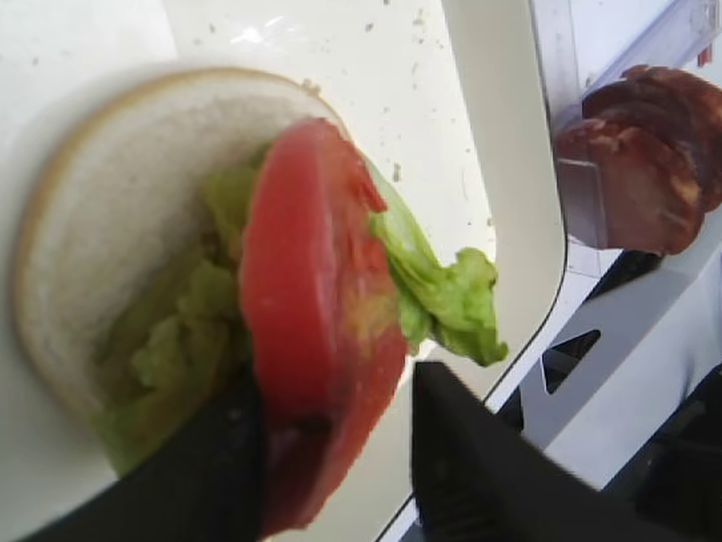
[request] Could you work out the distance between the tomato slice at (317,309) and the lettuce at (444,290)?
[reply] roughly 6.8 cm
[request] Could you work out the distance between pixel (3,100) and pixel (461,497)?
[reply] roughly 10.4 cm
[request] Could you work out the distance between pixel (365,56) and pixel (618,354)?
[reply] roughly 29.8 cm
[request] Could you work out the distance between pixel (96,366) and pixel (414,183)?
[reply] roughly 11.6 cm
